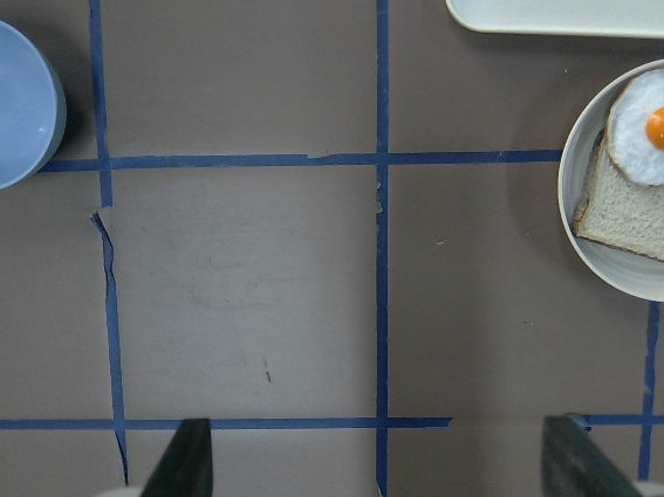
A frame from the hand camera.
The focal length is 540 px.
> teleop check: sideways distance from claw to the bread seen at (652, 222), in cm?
right 25.2
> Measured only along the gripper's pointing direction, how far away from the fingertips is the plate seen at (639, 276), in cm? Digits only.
30.7
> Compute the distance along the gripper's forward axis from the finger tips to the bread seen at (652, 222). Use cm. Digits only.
29.6
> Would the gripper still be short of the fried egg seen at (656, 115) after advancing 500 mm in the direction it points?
no
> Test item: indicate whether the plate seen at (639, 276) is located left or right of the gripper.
right
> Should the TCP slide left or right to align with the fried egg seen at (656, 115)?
right
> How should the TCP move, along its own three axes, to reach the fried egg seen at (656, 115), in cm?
right 24.3, up 12.3, forward 28.5
